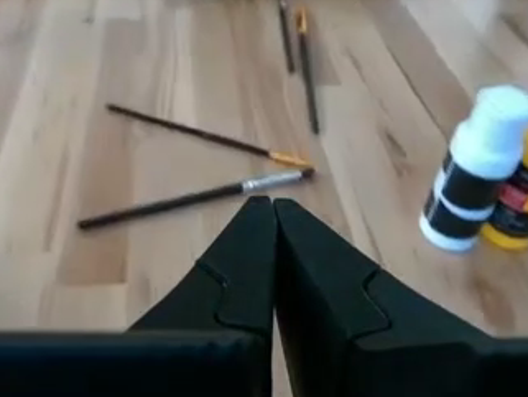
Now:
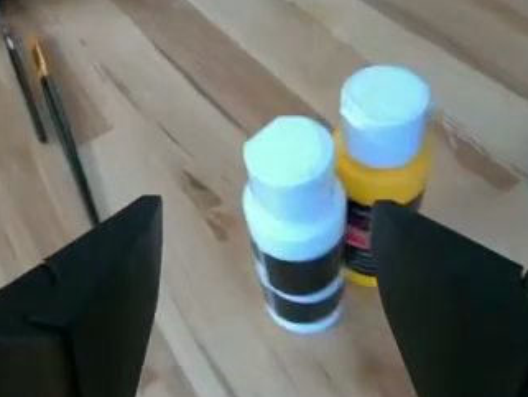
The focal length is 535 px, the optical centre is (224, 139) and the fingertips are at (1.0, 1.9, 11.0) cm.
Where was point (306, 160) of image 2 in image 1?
[516, 111]
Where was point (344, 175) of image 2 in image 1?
[526, 142]
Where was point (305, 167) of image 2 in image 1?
[514, 114]
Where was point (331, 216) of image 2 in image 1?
[514, 156]
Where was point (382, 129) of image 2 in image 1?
out of view
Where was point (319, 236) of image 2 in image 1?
[500, 164]
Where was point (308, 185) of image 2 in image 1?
[514, 123]
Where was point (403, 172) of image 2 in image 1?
out of view
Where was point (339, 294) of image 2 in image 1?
[482, 225]
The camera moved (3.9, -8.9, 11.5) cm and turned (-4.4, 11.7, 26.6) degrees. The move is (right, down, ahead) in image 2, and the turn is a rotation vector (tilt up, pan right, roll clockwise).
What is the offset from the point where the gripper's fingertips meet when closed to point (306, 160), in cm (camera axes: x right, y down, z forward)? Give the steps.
In image 1: (516, 111)
Lens distortion: small
With the camera's turn undone = (516, 111) rotated by (4.4, -11.7, -26.6) degrees = (345, -22)
Parallax in y = -22 - 160 = -182 px
Pixels from centre = -22 - 139 = -161 px
Depth = (focal length · move down - pixels from centre · move ahead) / parallax = (535 · (-8.9) - (-161) · 11.5) / (-182) = (-4761.5 - (-1851.5)) / (-182) = -2910 / (-182) = 16.0 cm
Right of the camera = (x - centre x) · depth / focal length = (306 - 224) · 16.0 / 535 = 2.5 cm
Down from the camera = (y - centre y) · depth / focal length = (160 - 139) · 16.0 / 535 = 0.6 cm
Offset = (right, down, depth) - fingertips = (2.5, 0.6, 16.0) - (1.0, 1.9, 11.0) = (1.5, -1.3, 5.0) cm
Between the fingers? no
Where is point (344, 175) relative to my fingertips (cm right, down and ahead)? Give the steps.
In image 1: (526, 142)
Lens distortion: small
With the camera's turn undone = (526, 142) rotated by (4.4, -11.7, -26.6) degrees = (365, 1)
Parallax in y = 1 - 175 = -174 px
Pixels from centre = 1 - 139 = -138 px
Depth = (focal length · move down - pixels from centre · move ahead) / parallax = (535 · (-8.9) - (-138) · 11.5) / (-174) = (-4761.5 - (-1587)) / (-174) = -3174.5 / (-174) = 18.2 cm
Right of the camera = (x - centre x) · depth / focal length = (344 - 224) · 18.2 / 535 = 4.1 cm
Down from the camera = (y - centre y) · depth / focal length = (175 - 139) · 18.2 / 535 = 1.2 cm
Offset = (right, down, depth) - fingertips = (4.1, 1.2, 18.2) - (1.0, 1.9, 11.0) = (3.1, -0.7, 7.2) cm
Between the fingers? no
